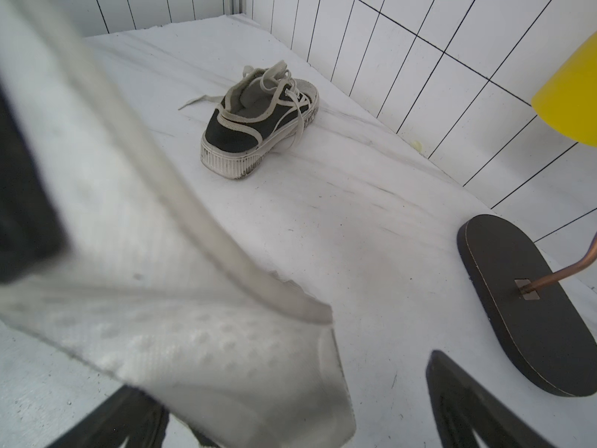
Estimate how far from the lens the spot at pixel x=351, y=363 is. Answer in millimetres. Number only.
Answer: 260
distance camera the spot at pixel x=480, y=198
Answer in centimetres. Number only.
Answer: 43.7
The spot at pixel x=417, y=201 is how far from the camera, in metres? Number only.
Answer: 0.406
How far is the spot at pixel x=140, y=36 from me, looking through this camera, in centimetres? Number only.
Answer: 51.4
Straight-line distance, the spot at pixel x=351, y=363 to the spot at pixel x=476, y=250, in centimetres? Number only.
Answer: 23.2
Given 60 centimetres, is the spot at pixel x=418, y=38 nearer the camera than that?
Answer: Yes.
